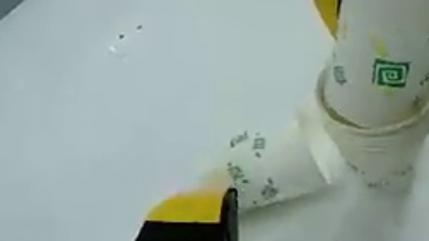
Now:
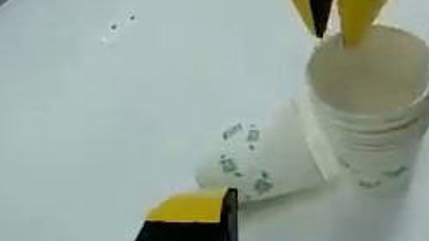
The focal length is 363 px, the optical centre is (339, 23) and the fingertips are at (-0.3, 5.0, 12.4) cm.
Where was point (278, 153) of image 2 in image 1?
[283, 159]
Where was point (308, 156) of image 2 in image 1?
[311, 161]
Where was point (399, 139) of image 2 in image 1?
[403, 140]
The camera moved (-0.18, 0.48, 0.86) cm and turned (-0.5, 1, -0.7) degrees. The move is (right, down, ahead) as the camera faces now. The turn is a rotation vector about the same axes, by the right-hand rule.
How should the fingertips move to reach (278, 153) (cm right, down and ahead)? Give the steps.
Same point in image 1: (283, 159)
Lens distortion: too large to triangulate
Estimated depth ≈ 22.5 cm
Right of the camera ≈ -4.0 cm
Down from the camera ≈ 8.5 cm
From the fingertips = (right, down, depth) − fingertips = (-4.0, 8.5, 22.5) − (-0.3, 5.0, 12.4) = (-3.7, 3.5, 10.1) cm
Would the fingertips close on that exact spot? no
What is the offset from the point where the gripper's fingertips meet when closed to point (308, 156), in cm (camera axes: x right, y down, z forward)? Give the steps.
Same point in image 1: (311, 161)
Lens distortion: small
With the camera's turn undone = (311, 161) rotated by (0.5, -1, 0.7) degrees = (303, 157)
Disparity in x = 303 − 308 = -5 px, too small to triangulate
Estimated depth ≈ 22.7 cm
Right of the camera ≈ -2.0 cm
Down from the camera ≈ 8.8 cm
From the fingertips = (right, down, depth) − fingertips = (-2.0, 8.8, 22.7) − (-0.3, 5.0, 12.4) = (-1.7, 3.8, 10.3) cm
Would the fingertips close on that exact spot? no
